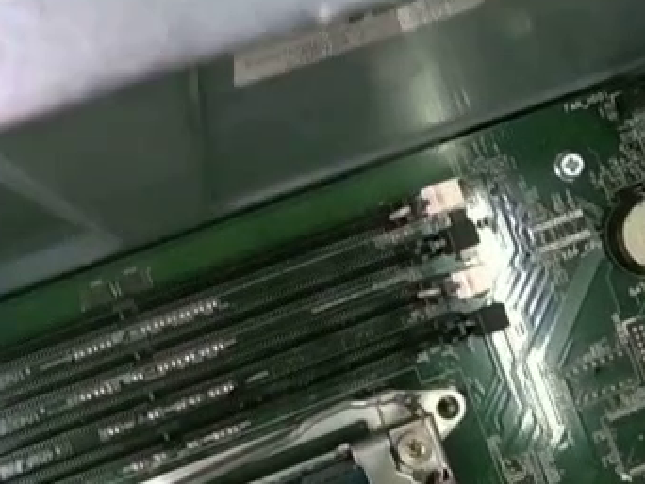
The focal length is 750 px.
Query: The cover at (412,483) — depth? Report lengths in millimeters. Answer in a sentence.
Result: The cover at (412,483) lies at roughly 178 mm from the camera.
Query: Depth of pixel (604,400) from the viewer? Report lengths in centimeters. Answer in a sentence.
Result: The depth of pixel (604,400) is 19.4 cm.
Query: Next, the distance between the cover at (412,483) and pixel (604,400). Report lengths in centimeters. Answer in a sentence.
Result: Taking depth into account, the cover at (412,483) and pixel (604,400) are 5.6 cm apart.
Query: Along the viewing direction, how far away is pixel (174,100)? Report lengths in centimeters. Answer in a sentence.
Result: From the viewpoint of this photo, pixel (174,100) is 8.2 cm away.
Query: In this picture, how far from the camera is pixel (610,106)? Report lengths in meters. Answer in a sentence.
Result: The z-distance from the camera to pixel (610,106) is 0.201 m.
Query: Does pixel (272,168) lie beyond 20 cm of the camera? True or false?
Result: false
